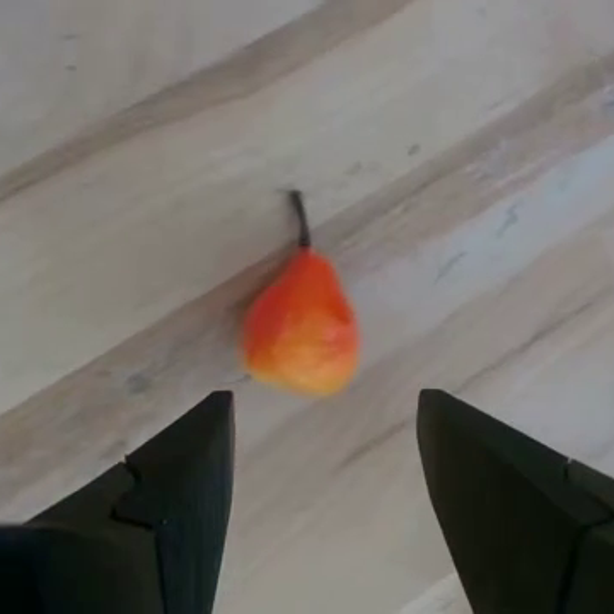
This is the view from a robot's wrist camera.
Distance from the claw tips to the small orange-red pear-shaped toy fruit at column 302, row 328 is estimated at 2.3 centimeters.
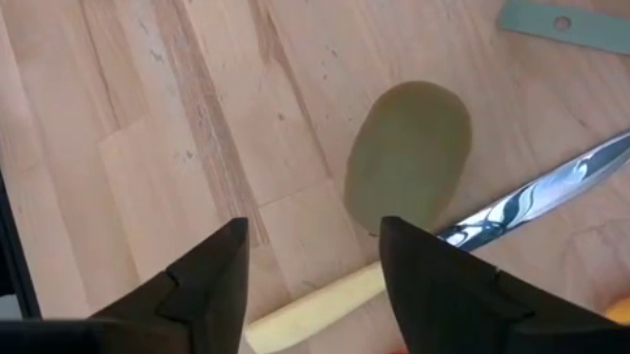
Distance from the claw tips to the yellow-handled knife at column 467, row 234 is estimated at 12.9 centimeters.
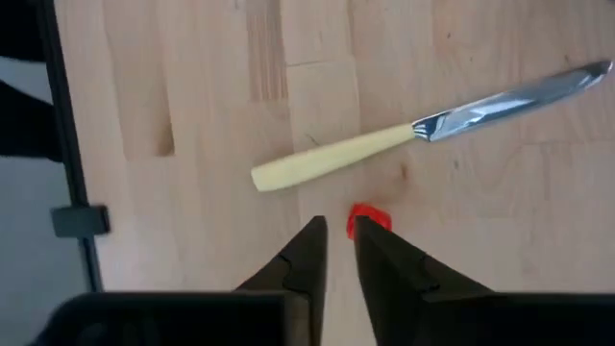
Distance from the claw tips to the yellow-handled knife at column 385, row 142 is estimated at 10.3 centimeters.
